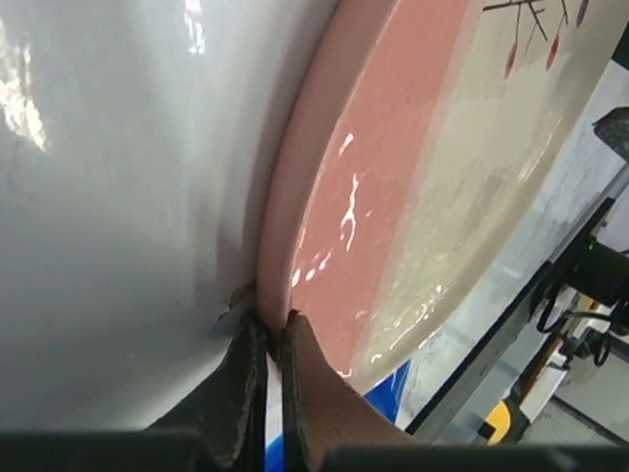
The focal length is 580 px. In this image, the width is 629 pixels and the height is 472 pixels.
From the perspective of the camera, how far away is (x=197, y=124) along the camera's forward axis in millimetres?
98

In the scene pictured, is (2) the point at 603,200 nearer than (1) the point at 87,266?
No

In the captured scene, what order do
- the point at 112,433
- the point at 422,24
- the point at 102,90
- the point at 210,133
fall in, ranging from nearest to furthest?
the point at 112,433
the point at 102,90
the point at 210,133
the point at 422,24

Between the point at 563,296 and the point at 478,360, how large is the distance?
221 mm

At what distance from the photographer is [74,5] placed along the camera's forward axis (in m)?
0.070

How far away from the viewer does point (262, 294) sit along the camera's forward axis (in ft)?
0.447

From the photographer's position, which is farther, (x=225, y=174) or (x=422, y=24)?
(x=422, y=24)

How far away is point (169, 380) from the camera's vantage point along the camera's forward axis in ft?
0.439

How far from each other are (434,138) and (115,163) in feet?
0.352

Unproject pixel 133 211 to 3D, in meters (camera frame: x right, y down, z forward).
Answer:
(-0.031, -0.004, 0.096)

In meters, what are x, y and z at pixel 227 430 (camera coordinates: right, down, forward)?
(-0.012, 0.026, 0.075)

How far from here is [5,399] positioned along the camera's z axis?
9.4cm

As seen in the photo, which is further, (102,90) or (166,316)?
(166,316)

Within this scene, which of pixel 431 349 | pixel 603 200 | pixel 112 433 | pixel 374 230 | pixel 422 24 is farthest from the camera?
pixel 603 200

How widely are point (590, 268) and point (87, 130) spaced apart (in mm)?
671

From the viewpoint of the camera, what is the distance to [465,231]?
0.244 metres

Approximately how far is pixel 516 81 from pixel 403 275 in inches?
3.02

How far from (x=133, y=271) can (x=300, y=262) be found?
0.048 metres

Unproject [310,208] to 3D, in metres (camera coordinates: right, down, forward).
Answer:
(-0.001, -0.006, 0.120)

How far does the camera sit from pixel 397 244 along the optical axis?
0.189 metres

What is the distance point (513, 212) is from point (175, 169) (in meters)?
0.215

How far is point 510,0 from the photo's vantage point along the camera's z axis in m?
0.164

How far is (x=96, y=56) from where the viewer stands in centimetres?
7.6
